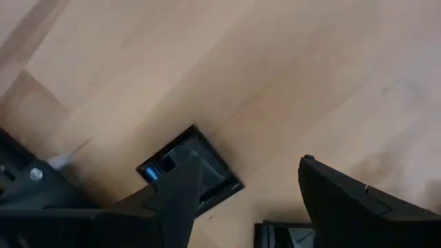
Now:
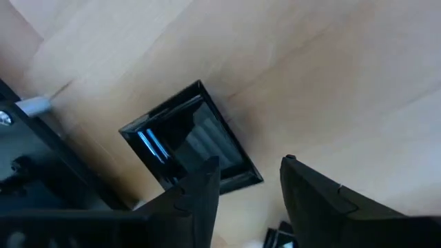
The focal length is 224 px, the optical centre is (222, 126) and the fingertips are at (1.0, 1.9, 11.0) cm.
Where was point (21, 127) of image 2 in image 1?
[49, 181]
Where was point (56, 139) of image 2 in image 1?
[76, 187]
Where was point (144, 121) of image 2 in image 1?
[156, 158]
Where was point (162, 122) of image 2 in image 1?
[167, 158]
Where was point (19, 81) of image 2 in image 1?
[42, 146]
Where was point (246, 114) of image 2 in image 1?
[226, 145]
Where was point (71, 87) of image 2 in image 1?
[90, 143]
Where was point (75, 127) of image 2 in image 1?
[89, 176]
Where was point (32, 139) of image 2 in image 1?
[59, 189]
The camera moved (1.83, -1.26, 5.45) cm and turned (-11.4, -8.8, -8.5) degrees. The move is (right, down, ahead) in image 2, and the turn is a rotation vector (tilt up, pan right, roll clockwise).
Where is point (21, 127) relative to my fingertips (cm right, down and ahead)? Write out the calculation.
In image 1: (49, 181)
Lens distortion: small
With the camera's turn undone = (49, 181) rotated by (11.4, 8.8, 8.5) degrees = (98, 112)
Parallax in x = 98 − 21 = 77 px
Pixels from centre = 98 − 222 = -124 px
Depth = (focal length × move right − pixels from centre × move ahead) / parallax = (224 × 1.83 − (-124) × 5.45) / 77 = (409.92 − (-675.8)) / 77 = 1085.72 / 77 = 14.1 cm
Right of the camera ≈ -12.9 cm
Down from the camera ≈ 0.1 cm
From the fingertips = (right, down, depth) − fingertips = (-12.9, 0.1, 14.1) − (1.0, 1.9, 11.0) = (-13.9, -1.8, 3.1) cm
Between the fingers? no
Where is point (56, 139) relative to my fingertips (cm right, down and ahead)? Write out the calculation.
In image 1: (76, 187)
Lens distortion: small
With the camera's turn undone = (76, 187) rotated by (11.4, 8.8, 8.5) degrees = (120, 121)
Parallax in x = 120 − 56 = 64 px
Pixels from centre = 120 − 222 = -102 px
Depth = (focal length × move right − pixels from centre × move ahead) / parallax = (224 × 1.83 − (-102) × 5.45) / 64 = (409.92 − (-555.9)) / 64 = 965.82 / 64 = 15.1 cm
Right of the camera = (x − centre x) × depth / focal length = (56 − 222) × 15.1 / 224 = -11.2 cm
Down from the camera = (y − centre y) × depth / focal length = (139 − 126) × 15.1 / 224 = 0.9 cm
From the fingertips = (right, down, depth) − fingertips = (-11.2, 0.9, 15.1) − (1.0, 1.9, 11.0) = (-12.2, -1.0, 4.1) cm
Between the fingers? no
